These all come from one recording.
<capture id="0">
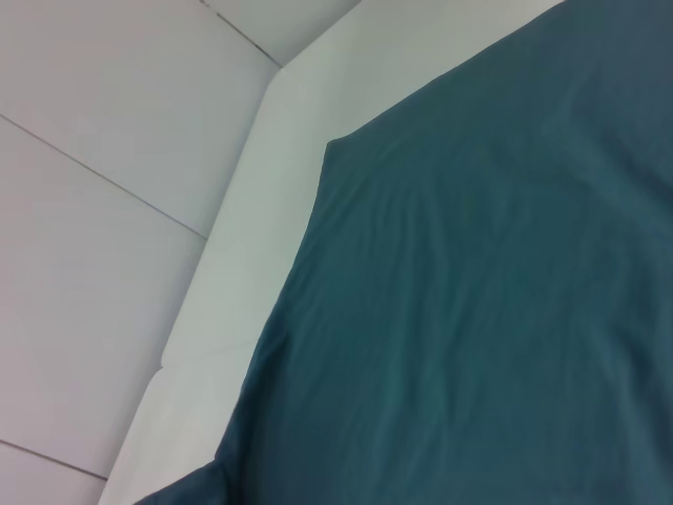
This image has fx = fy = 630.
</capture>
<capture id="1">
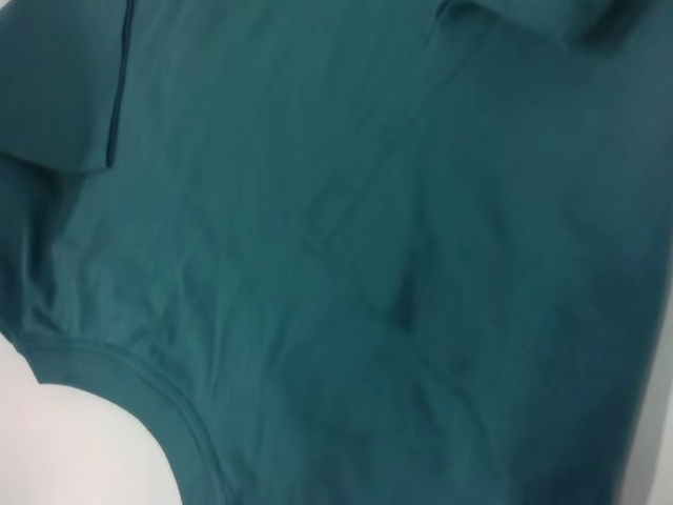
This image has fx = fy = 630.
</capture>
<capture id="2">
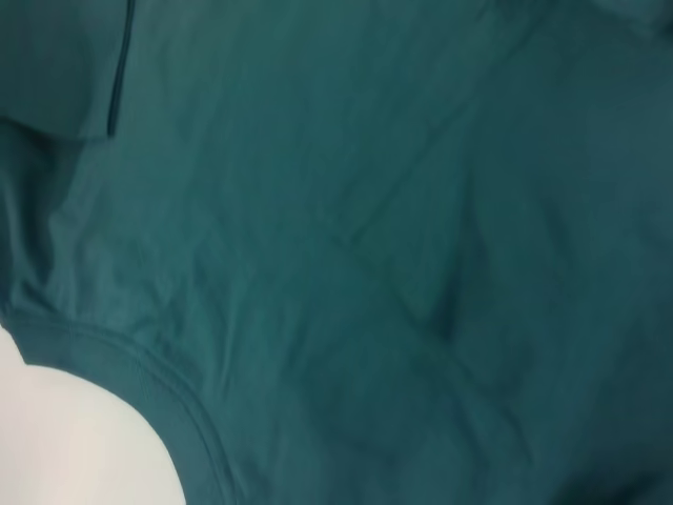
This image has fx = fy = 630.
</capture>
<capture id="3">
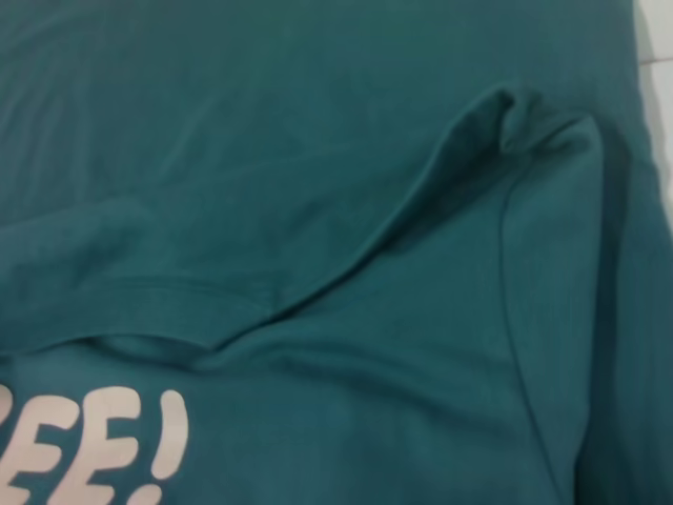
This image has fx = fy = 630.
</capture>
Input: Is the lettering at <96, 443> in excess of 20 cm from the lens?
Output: Yes
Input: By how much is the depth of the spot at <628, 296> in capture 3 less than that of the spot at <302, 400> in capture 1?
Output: 5.2 cm
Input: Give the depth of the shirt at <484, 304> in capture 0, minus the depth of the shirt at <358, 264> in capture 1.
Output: 18.5 cm
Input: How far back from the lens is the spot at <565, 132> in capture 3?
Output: 25.9 cm
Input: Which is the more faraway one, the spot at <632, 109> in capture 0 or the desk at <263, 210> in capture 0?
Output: The desk at <263, 210> in capture 0
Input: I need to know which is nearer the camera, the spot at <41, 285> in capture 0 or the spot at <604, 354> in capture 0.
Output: The spot at <604, 354> in capture 0
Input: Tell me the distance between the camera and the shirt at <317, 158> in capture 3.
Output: 31.0 cm
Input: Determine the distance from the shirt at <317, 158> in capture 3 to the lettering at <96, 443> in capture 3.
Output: 16.1 cm
